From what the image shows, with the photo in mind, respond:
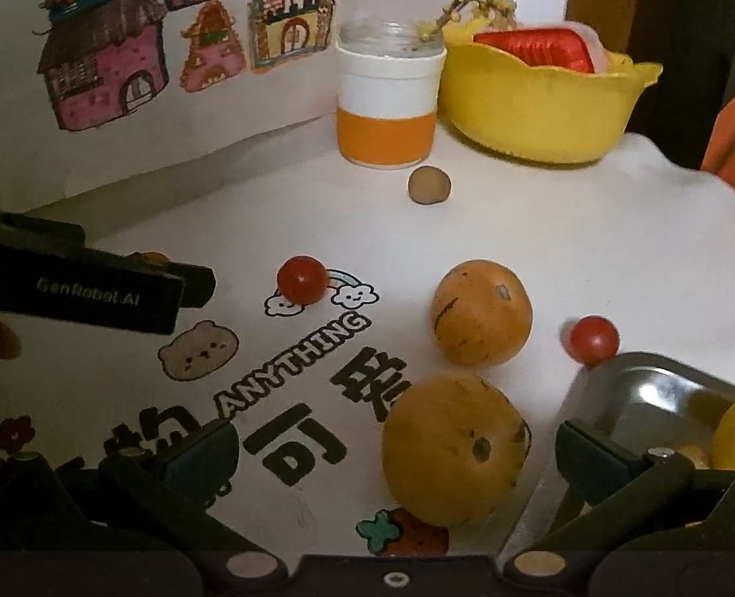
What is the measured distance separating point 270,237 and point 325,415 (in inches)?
5.37

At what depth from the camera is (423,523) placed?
0.523 feet

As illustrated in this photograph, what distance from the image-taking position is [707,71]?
51.8 cm

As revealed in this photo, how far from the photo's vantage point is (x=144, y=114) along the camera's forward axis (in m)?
0.26

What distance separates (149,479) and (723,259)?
386 millimetres

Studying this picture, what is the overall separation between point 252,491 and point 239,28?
273 mm

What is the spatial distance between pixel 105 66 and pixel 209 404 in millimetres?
199

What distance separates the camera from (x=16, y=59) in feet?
0.63

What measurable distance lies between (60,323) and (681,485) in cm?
27.2

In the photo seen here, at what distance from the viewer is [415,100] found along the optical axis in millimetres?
336

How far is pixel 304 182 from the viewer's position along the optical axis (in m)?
0.35

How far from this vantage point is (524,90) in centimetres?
32.4

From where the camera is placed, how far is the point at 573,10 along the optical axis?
438mm

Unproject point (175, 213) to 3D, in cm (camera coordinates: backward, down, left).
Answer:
(-31.0, -5.7, 13.0)

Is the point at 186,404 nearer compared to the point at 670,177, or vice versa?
the point at 186,404

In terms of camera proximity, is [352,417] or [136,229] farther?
[136,229]

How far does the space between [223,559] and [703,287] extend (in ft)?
1.08

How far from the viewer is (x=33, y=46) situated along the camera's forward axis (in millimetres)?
194

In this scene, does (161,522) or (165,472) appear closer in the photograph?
(161,522)

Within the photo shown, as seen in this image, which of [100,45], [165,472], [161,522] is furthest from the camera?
[100,45]

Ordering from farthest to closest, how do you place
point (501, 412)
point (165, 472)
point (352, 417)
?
point (352, 417) → point (501, 412) → point (165, 472)

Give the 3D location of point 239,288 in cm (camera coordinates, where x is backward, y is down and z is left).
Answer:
(-25.7, -0.6, 6.9)

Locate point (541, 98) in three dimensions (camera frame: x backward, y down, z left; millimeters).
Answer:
(-326, -149, -127)
